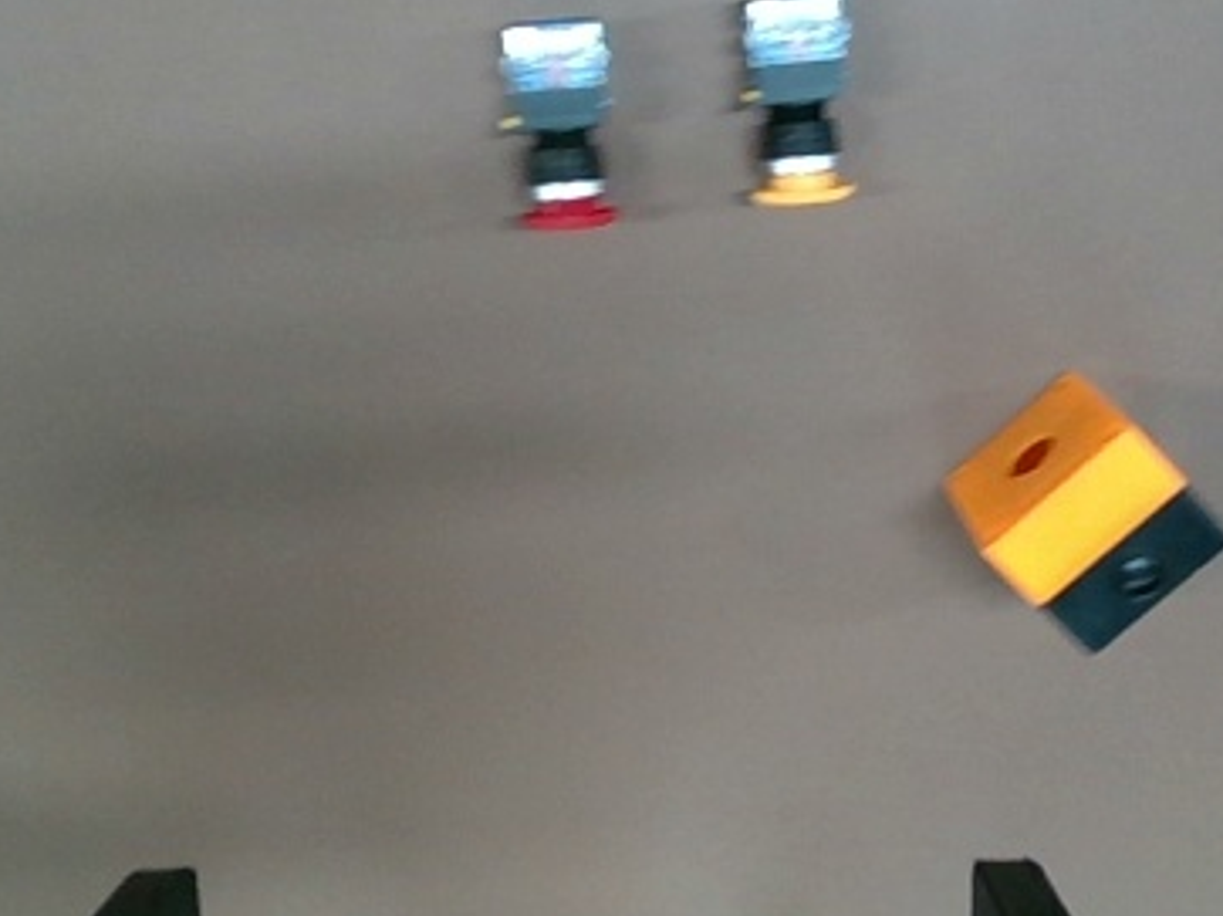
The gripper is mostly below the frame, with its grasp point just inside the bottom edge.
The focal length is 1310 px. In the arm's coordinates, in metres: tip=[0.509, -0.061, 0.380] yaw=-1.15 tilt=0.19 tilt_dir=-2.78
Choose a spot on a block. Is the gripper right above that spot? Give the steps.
Block: pixel (1076, 505)
Spot straight below the gripper: (647, 275)
Gap right in the picture ≈ 0.160 m
Gap up in the picture ≈ -0.073 m
Picture right, in the arm's axes = (cos(yaw), sin(yaw)) = (cos(-1.15), sin(-1.15)) = (0.408, -0.913)
Picture up, in the arm's axes = (-sin(yaw), cos(yaw)) = (0.913, 0.408)
Move = gap right · picture right + gap up · picture up = 0.160 · (0.408, -0.913) + (-0.073) · (0.913, 0.408) = (-0.001, -0.176) m
Goal = tip + move = (0.509, -0.061) + (-0.001, -0.176) = (0.508, -0.237) m
Length of the move = √((-0.001)² + (-0.176)²) = 0.176 m
Lined up (within 0.02 m)? 0.176 ≥ 0.02, so no
